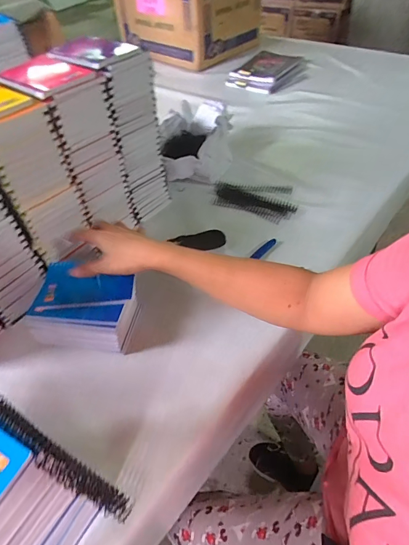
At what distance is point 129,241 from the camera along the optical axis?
17.20 inches

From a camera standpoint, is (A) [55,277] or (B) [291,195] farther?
(B) [291,195]

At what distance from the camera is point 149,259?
0.43 meters

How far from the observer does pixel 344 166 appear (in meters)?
0.76

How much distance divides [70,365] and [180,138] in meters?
0.54

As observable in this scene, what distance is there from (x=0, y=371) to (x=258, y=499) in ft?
1.40

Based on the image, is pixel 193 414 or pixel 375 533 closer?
pixel 375 533

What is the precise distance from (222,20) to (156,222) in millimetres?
827

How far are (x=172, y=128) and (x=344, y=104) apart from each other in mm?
473

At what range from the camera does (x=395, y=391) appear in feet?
0.93

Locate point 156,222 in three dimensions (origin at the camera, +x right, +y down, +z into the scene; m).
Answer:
(-0.092, -0.095, 0.675)

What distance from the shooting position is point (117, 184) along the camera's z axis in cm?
58.3

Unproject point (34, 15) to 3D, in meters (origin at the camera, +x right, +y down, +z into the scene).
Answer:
(-0.982, -1.483, 1.998)

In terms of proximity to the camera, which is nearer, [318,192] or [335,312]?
[335,312]

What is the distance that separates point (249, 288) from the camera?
418 millimetres

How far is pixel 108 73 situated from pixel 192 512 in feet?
2.16

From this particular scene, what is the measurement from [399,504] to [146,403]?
0.29m

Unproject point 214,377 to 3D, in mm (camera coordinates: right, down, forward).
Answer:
(13, 138, 467)

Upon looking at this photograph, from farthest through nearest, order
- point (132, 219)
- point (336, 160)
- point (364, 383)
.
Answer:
point (336, 160) > point (132, 219) > point (364, 383)

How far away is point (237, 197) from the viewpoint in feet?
2.29

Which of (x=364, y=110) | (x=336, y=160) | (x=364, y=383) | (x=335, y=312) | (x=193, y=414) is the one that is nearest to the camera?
(x=364, y=383)

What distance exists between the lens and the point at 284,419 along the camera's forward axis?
780 millimetres

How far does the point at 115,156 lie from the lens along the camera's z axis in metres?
0.55
